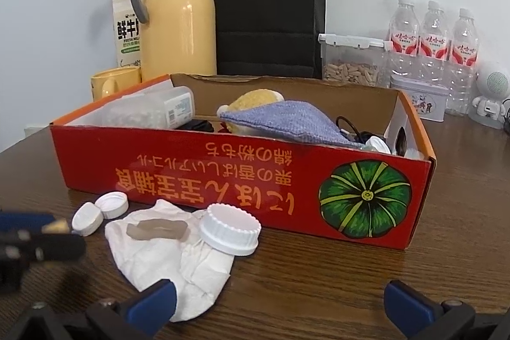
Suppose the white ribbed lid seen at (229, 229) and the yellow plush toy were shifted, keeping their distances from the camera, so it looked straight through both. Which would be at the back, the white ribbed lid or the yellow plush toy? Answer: The yellow plush toy
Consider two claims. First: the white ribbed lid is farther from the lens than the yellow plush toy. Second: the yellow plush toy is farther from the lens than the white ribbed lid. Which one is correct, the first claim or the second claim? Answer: The second claim
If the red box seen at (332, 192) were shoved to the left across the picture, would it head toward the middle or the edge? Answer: The middle
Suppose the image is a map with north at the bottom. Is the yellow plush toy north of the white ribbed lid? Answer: No
